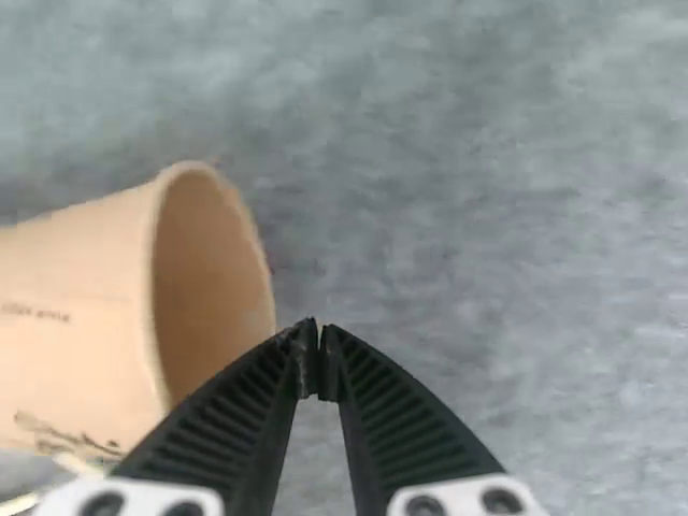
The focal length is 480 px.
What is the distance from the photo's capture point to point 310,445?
0.561 feet

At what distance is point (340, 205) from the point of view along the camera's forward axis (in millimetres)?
158

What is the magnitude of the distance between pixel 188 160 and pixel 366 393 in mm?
97

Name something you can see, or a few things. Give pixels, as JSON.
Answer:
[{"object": "cup", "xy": [98, 312]}]

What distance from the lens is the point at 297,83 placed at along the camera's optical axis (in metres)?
0.151

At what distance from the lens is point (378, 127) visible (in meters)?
0.154

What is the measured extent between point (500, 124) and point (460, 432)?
0.102 metres

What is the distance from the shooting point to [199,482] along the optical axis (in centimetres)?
7.9

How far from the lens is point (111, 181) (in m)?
0.156

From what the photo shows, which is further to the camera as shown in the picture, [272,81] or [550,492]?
[550,492]

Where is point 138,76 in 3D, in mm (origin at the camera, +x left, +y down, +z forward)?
(67, -56, 151)

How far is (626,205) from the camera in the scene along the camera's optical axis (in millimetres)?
160

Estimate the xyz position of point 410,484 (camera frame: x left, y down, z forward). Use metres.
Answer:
(-0.009, 0.037, 0.080)

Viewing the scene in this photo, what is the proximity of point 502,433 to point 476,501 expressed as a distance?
106mm

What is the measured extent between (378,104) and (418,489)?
11.4 centimetres

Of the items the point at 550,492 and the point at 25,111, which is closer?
the point at 25,111

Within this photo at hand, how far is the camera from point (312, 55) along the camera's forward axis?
0.150 metres

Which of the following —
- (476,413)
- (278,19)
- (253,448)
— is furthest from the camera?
(476,413)
